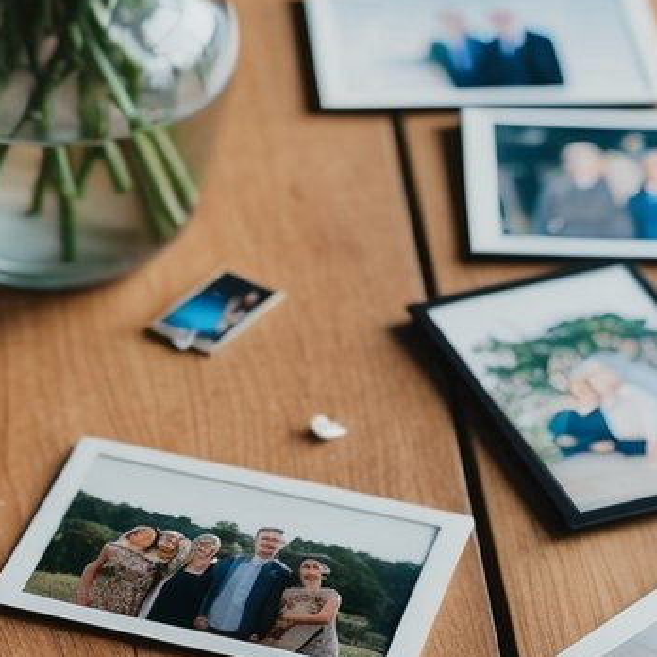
[request] What's the distance to the polaroid photo at (233, 565) from the camera position? [millimeters] No need to be exact.
[reply] 1023 mm
[request] What's the distance from my viewpoint to the glass vase? [millimeters] No need to be exact.
[reply] 1106 mm
[request] Depth reading at the black framed photo at (605, 395)? [millimeters] No need to be exact.
[reply] 1082 mm
